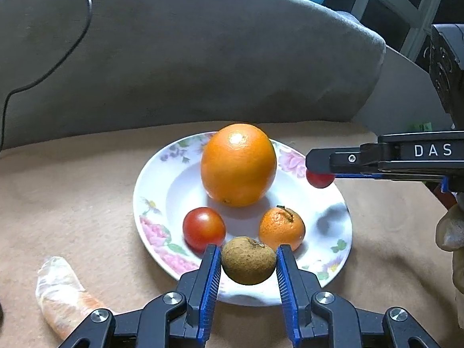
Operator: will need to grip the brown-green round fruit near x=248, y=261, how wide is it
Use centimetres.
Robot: about 2.7 centimetres
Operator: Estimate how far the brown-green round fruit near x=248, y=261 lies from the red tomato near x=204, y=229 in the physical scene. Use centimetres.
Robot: about 6.5 centimetres
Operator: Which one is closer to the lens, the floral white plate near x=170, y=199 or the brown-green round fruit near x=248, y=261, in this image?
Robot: the brown-green round fruit
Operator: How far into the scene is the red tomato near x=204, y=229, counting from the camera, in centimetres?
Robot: about 16.6 centimetres
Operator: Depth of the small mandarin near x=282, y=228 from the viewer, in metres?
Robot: about 0.178 metres
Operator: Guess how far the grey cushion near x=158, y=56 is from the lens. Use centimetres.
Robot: about 21.8 centimetres
